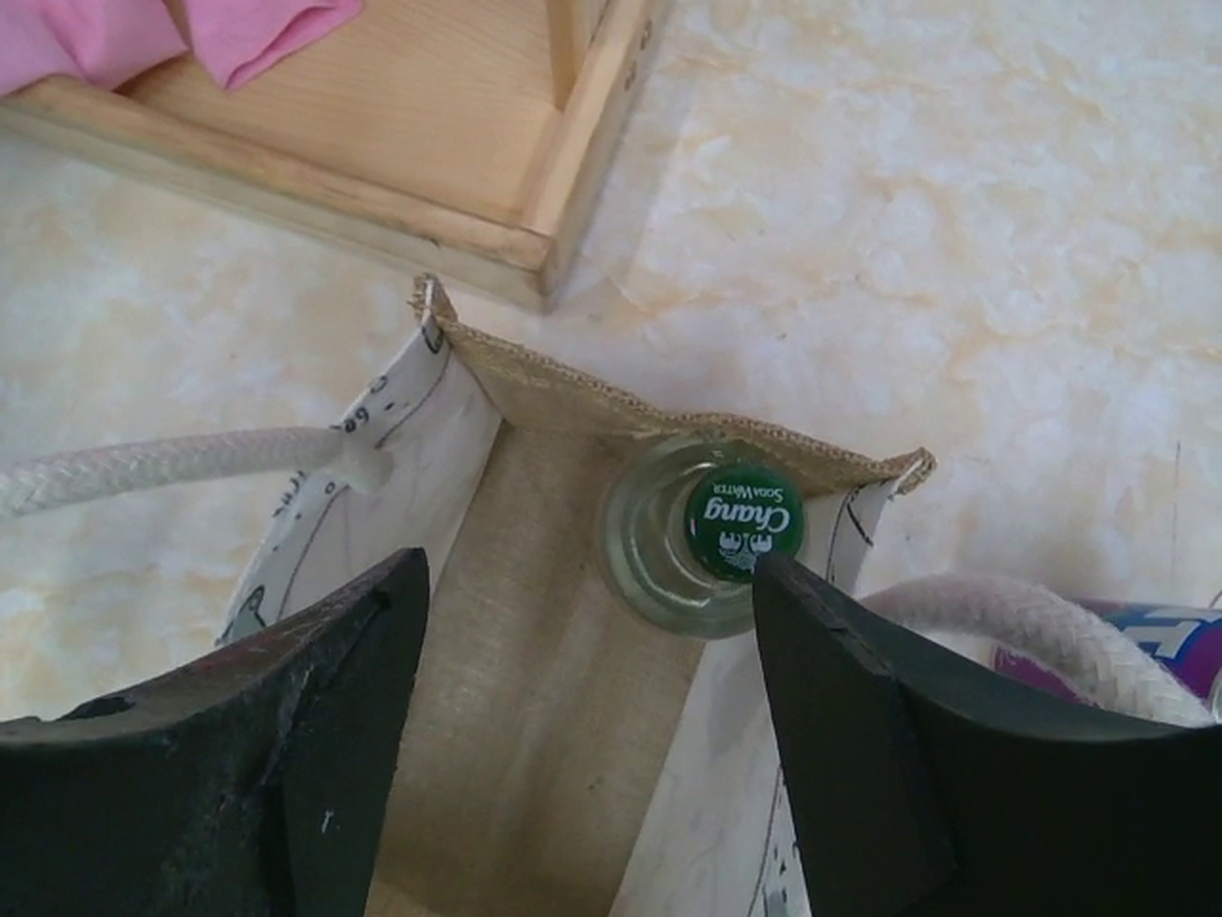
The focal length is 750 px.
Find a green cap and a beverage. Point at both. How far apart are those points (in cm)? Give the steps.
Green cap: at (745, 511), depth ≈ 16.2 cm
Beverage: at (701, 505), depth ≈ 16.2 cm
Offset across the image ≈ 0.9 cm
Depth offset = 16.2 - 16.2 = 0.0 cm
Straight-line distance = √(offset across the image² + depth offset²) = √(0.9² + 0.0²) = 0.9 cm
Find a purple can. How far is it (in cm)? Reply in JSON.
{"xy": [1180, 639], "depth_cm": 23.5}
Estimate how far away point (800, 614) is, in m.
0.113
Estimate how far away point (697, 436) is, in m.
0.187
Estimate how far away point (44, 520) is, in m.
0.324
